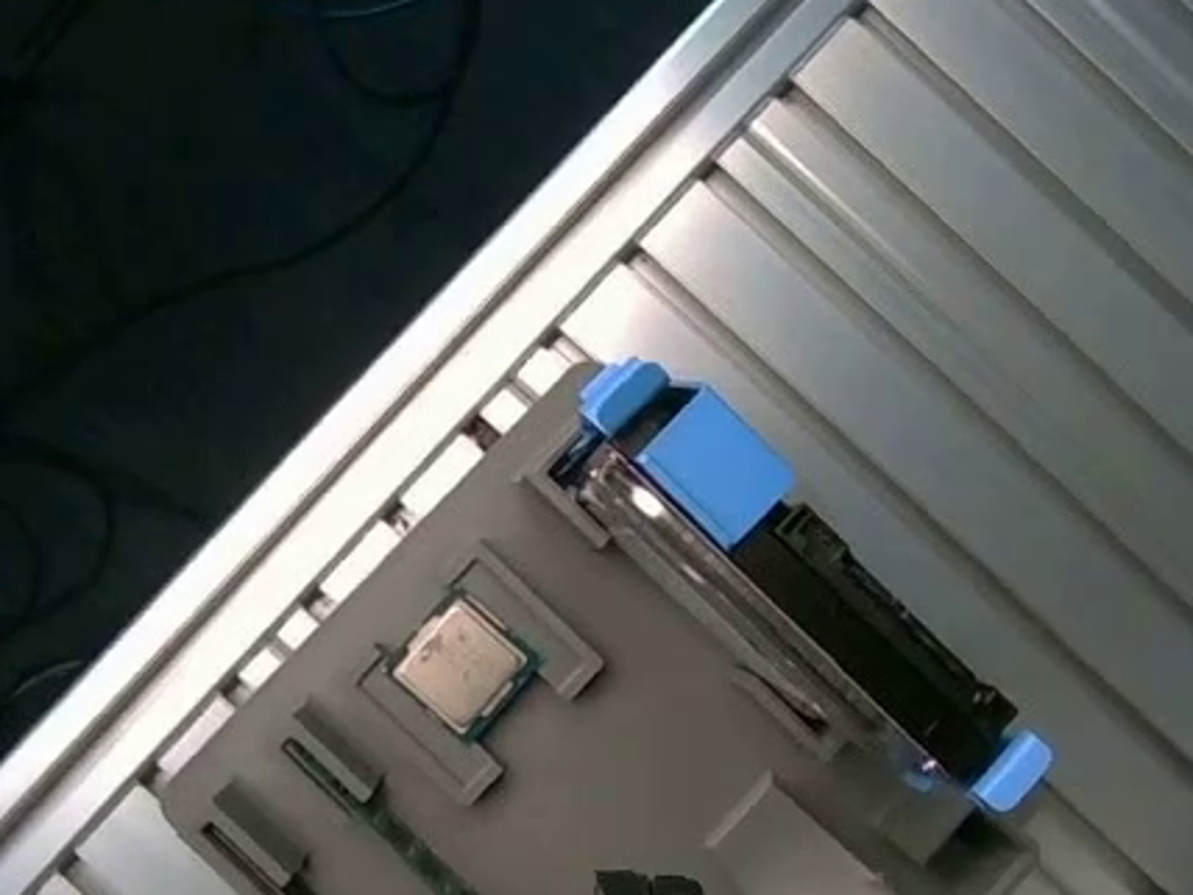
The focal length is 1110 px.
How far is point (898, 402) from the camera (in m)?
0.38
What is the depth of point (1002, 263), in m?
0.38
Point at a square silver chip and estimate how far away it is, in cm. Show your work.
Pixel: (464, 667)
Opposite edges: (419, 627), (502, 702)
Apparent size = sqrt((502 - 419)**2 + (702 - 627)**2) = 112 px
Real size ~ 3.6 cm
Distance = focal length * real size / apparent size = 1110 * 3.6 / 112 = 35.7 cm
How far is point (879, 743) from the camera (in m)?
0.24
